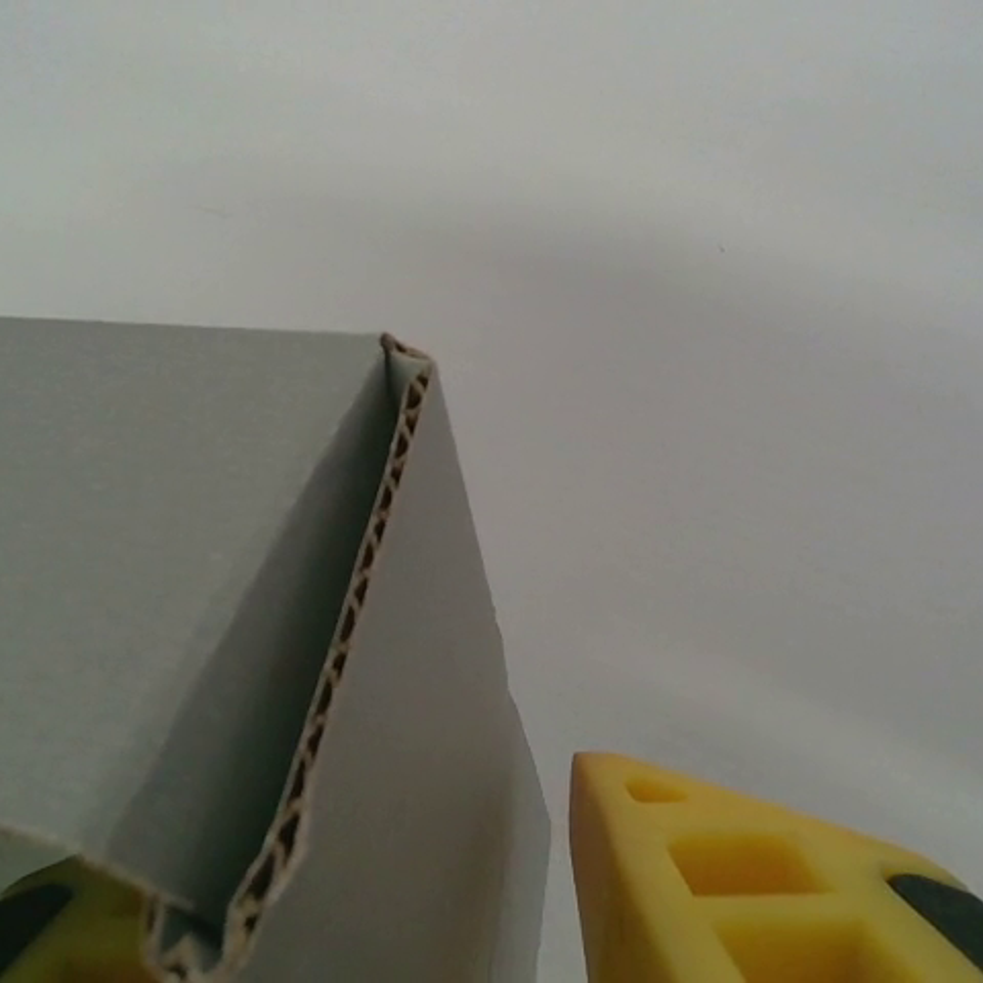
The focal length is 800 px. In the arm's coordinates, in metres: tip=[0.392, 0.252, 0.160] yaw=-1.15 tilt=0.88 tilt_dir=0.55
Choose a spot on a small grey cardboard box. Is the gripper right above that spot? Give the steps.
Small grey cardboard box: at (152, 615)
Spot straight below the gripper: (548, 821)
Error right in the image ~ -0.018 m
Error up in the image ~ 0.011 m
Image right, in the arm's axes = (cos(yaw), sin(yaw)) = (cos(-1.15), sin(-1.15)) = (0.408, -0.913)
Image up, in the arm's axes = (-sin(yaw), cos(yaw)) = (0.913, 0.408)
Move = error right * image right + error up * image up = -0.018 * (0.408, -0.913) + 0.011 * (0.913, 0.408) = (0.003, 0.021) m
Goal = tip + move = (0.392, 0.252) + (0.003, 0.021) = (0.395, 0.273) m
Distance to move = sqrt(0.003**2 + 0.021**2) = 0.021 m
Lined up (within 0.02 m)? 0.021 >= 0.02, so no
